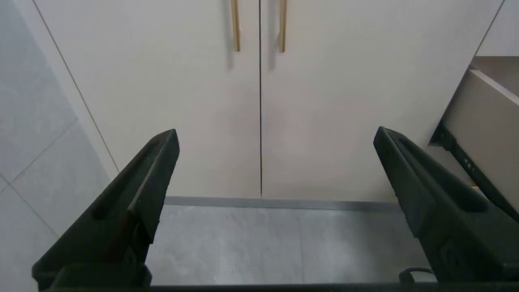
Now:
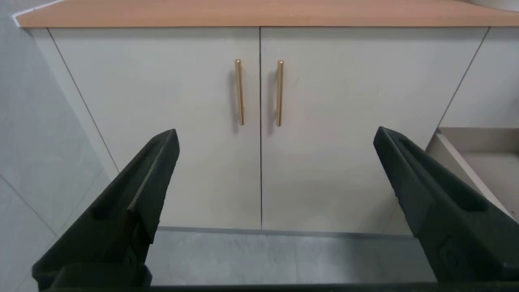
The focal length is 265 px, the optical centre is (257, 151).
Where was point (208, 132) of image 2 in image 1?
[198, 66]
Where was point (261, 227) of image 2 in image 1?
[261, 196]
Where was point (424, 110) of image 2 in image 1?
[458, 34]
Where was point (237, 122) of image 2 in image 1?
[232, 51]
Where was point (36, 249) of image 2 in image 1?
out of view
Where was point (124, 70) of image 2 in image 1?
out of view
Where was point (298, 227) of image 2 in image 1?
[303, 195]
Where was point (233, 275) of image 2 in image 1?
[229, 250]
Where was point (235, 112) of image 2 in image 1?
[230, 37]
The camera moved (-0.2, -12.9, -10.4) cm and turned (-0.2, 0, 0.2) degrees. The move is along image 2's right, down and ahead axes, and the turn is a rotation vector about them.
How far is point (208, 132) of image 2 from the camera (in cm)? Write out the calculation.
Same point in image 1: (198, 66)
Lens distortion: small
Corrected for the turn = (198, 66) rotated by (0.2, 0, -0.2) degrees = (198, 65)
Disparity in y = 65 − 132 = -67 px
Pixels from centre = 65 − 151 = -86 px
Depth = (focal length × move down − pixels from centre × move ahead) / disparity = (265 × (-12.9) − (-86) × (-10.4)) / (-67) = (-3418.5 − 894.4) / (-67) = -4312.9 / (-67) = 64.4 cm
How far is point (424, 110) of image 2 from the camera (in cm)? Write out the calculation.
Same point in image 1: (458, 34)
Lens distortion: too large to triangulate
Depth by eye ≈ 57.6 cm
